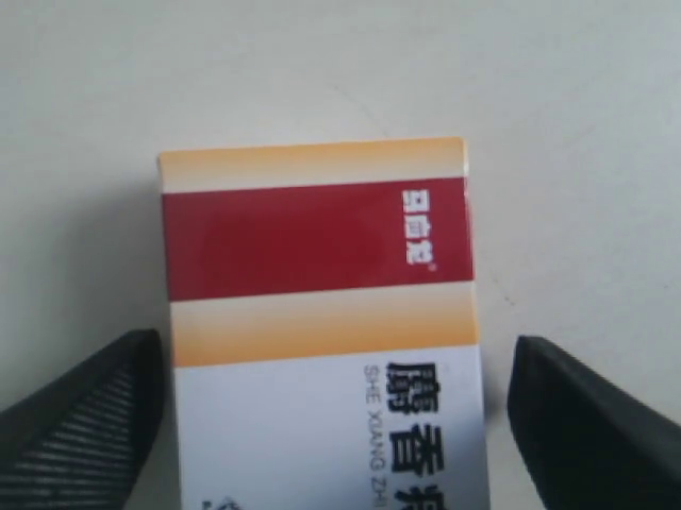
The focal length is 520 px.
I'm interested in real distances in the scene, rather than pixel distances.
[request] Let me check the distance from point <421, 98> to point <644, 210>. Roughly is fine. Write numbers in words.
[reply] six centimetres
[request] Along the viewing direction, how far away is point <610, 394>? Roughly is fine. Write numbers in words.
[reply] nine centimetres
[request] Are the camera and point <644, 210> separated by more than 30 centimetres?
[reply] no
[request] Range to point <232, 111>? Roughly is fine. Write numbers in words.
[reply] thirteen centimetres
